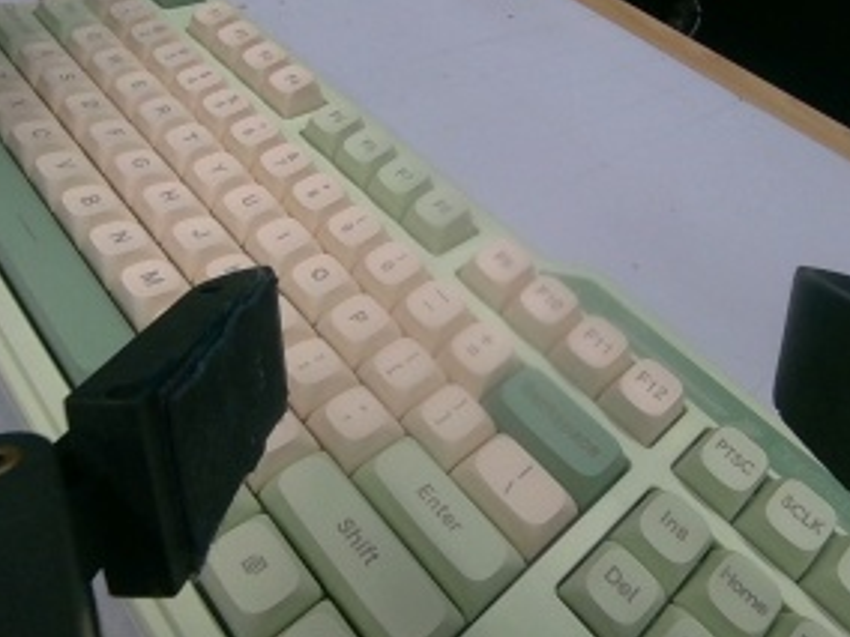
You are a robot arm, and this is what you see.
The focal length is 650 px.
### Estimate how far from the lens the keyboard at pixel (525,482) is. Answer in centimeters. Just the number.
15.3

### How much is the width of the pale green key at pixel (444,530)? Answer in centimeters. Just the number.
1.6

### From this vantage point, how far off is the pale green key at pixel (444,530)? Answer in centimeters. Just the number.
14.2

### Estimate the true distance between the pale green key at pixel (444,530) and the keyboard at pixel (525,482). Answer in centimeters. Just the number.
2.2

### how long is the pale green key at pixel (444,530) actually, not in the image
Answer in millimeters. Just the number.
40

